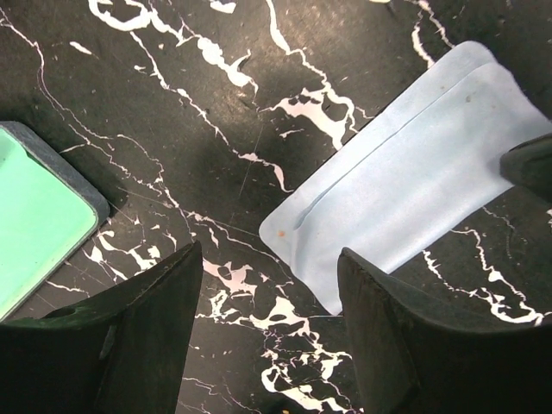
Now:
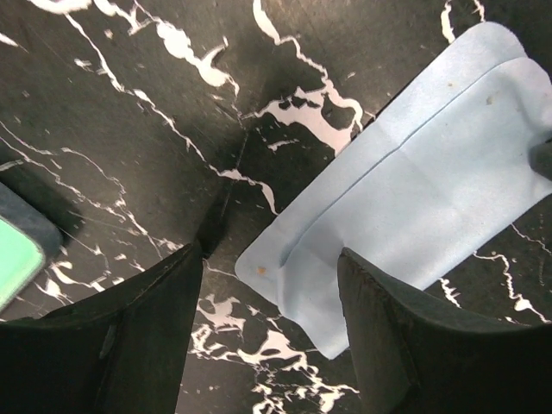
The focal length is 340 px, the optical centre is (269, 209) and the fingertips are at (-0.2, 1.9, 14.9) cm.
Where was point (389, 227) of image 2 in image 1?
[386, 201]
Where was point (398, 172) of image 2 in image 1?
[396, 154]
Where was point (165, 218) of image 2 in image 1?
[194, 193]
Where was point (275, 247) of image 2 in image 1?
[291, 215]
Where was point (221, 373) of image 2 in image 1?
[234, 337]
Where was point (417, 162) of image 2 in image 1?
[411, 146]
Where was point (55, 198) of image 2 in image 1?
[107, 175]
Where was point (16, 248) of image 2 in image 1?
[72, 216]
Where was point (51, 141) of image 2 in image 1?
[109, 128]
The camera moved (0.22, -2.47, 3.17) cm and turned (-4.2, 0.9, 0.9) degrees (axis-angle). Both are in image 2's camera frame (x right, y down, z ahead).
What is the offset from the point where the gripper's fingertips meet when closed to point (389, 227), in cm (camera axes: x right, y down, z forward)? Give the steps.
In image 1: (386, 201)
Lens distortion: small
Without the rotation = (386, 201) rotated by (4.2, -0.9, -0.9) degrees = (380, 174)
Shift in y = 174 - 227 = -53 px
Pixels from centre = 174 - 209 = -35 px
Depth = (focal length × move down - pixels from centre × move ahead) / shift = (340 × (-2.47) - (-35) × 3.17) / (-53) = (-839.8 - (-110.95)) / (-53) = -728.85 / (-53) = 13.8 cm
Right of the camera = (x - centre x) × depth / focal length = (389 - 269) × 13.8 / 340 = 4.9 cm
Down from the camera = (y - centre y) × depth / focal length = (227 - 209) × 13.8 / 340 = 0.7 cm
Offset = (right, down, depth) - fingertips = (4.9, 0.7, 13.8) - (-0.2, 1.9, 14.9) = (5.1, -1.2, -1.1) cm
If I closed now, would that point be between the fingertips? no
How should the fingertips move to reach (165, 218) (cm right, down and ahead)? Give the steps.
In image 1: (194, 193)
Lens distortion: small
Without the rotation = (194, 193) rotated by (4.2, -0.9, -0.9) degrees = (187, 169)
Shift in y = 169 - 218 = -49 px
Pixels from centre = 169 - 209 = -40 px
Depth = (focal length × move down - pixels from centre × move ahead) / shift = (340 × (-2.47) - (-40) × 3.17) / (-49) = (-839.8 - (-126.8)) / (-49) = -713 / (-49) = 14.6 cm
Right of the camera = (x - centre x) × depth / focal length = (165 - 269) × 14.6 / 340 = -4.5 cm
Down from the camera = (y - centre y) × depth / focal length = (218 - 209) × 14.6 / 340 = 0.4 cm
Offset = (right, down, depth) - fingertips = (-4.5, 0.4, 14.6) - (-0.2, 1.9, 14.9) = (-4.3, -1.5, -0.3) cm
If I closed now, would that point be between the fingertips? maybe
